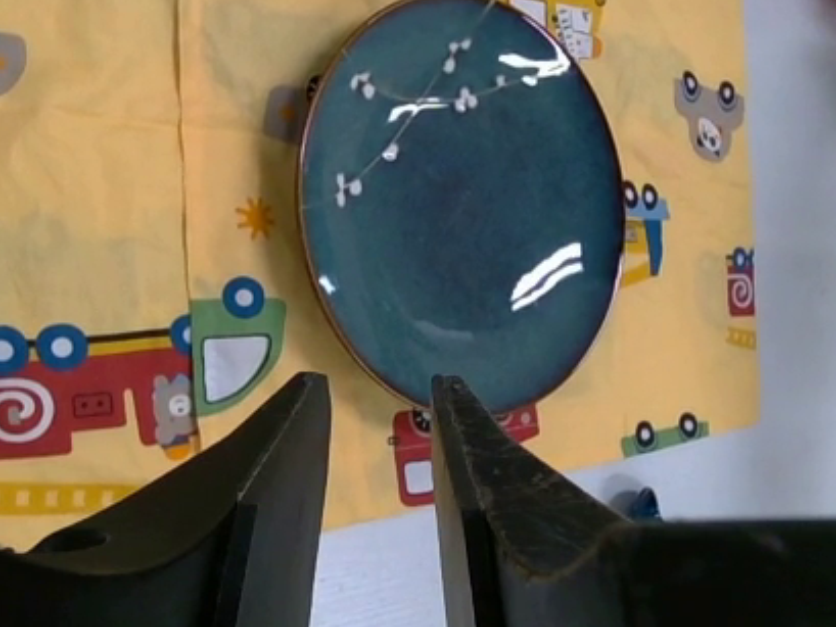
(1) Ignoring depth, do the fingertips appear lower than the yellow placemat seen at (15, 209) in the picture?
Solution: Yes.
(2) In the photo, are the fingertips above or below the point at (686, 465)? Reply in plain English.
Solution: The fingertips appear above the point at (686, 465) in the photo.
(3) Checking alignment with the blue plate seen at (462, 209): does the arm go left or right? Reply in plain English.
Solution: Pretty sure it's right.
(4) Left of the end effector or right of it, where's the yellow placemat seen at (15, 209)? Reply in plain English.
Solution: The yellow placemat seen at (15, 209)? left.
